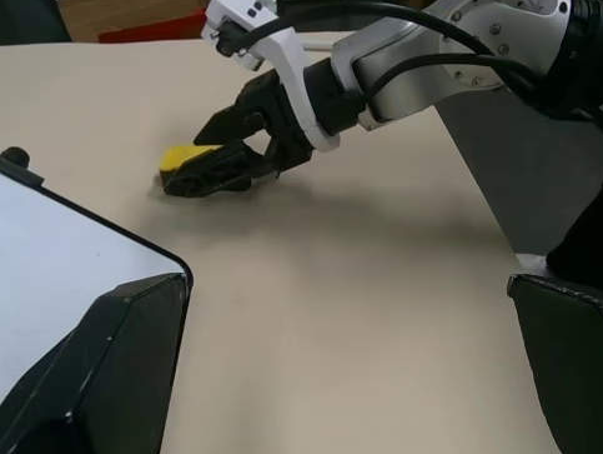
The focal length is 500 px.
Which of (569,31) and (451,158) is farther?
(451,158)

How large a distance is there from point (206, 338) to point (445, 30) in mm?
213

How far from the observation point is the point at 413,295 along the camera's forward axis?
0.951 ft

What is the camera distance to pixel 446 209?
0.353 metres

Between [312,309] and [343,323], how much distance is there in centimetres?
2.0

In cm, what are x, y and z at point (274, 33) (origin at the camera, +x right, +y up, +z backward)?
(-1.6, 11.3, -29.3)

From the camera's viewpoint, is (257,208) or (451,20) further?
(257,208)

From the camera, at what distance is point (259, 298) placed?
0.293 m

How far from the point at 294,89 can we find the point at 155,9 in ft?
2.605

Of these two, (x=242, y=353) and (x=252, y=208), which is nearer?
(x=242, y=353)

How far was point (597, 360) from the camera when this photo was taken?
0.072m

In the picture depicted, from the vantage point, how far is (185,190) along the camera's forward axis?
13.99 inches

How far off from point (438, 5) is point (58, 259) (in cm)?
24.8

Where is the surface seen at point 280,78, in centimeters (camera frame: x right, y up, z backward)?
(-1.3, 9.4, -31.6)

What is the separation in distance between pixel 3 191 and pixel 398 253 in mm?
226

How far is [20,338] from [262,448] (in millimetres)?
115

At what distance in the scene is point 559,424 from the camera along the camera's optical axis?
0.268ft

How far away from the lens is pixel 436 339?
0.265 metres

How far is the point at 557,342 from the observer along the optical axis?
8.4 cm

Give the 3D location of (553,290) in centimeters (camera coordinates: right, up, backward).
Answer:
(4.5, -1.1, -8.7)

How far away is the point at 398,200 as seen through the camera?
0.362 meters
